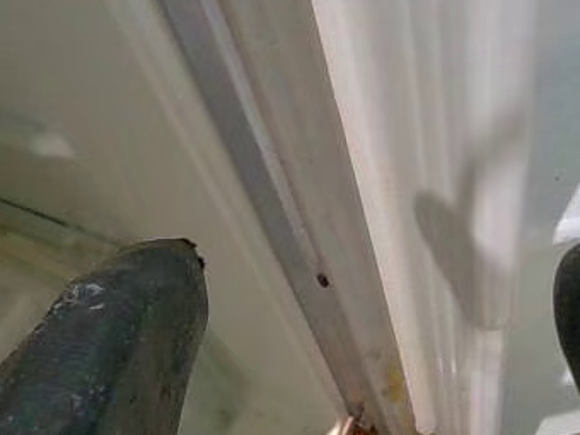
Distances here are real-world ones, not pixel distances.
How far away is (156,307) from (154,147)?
22.5 cm

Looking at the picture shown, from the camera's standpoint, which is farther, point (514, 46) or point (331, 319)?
point (331, 319)

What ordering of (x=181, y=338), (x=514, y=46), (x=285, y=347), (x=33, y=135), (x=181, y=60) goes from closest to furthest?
(x=181, y=338) → (x=514, y=46) → (x=181, y=60) → (x=33, y=135) → (x=285, y=347)

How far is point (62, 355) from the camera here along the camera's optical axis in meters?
0.067

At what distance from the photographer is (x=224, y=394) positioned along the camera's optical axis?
57.4cm

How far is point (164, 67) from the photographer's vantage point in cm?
24.8

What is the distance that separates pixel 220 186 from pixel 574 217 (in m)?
0.150

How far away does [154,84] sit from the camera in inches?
10.06

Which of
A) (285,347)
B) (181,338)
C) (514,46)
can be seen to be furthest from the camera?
(285,347)

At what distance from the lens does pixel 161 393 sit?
8.0cm

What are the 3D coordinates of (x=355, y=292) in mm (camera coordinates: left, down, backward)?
(-34, 39, -361)

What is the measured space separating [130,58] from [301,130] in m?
0.066

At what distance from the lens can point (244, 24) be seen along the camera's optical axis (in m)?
0.227

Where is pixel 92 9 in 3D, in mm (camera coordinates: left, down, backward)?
(63, -67, -232)

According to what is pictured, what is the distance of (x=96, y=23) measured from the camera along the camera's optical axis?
237mm

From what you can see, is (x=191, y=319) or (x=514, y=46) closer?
(x=191, y=319)

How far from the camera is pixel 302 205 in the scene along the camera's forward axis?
0.310 meters

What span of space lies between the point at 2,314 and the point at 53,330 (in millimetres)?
361

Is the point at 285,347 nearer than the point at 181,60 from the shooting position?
No

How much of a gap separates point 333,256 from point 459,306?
0.388ft

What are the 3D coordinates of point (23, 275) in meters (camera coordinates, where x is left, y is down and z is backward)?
(0.154, 0.034, -0.415)

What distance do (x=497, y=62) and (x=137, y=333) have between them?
86 mm

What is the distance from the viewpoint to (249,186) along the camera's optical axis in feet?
0.997
